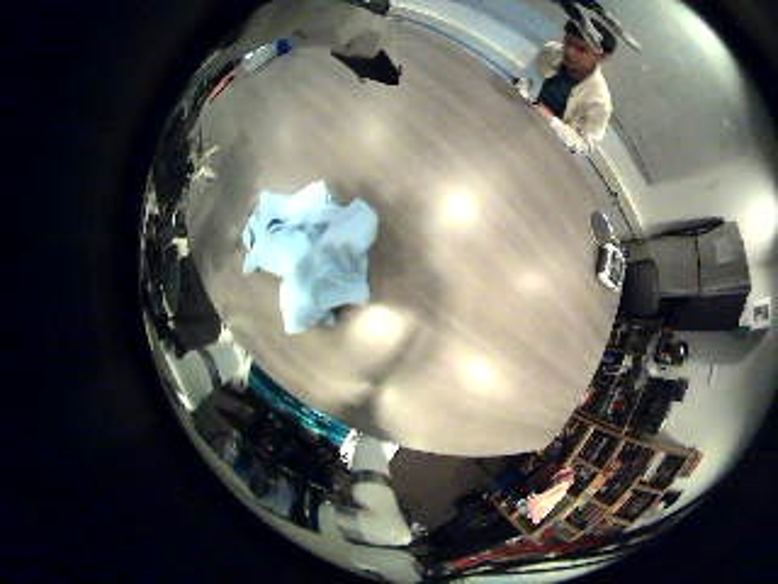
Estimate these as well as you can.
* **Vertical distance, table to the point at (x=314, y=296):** 61 mm
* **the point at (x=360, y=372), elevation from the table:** 0 mm
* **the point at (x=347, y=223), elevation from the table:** 86 mm
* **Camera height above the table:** 371 mm
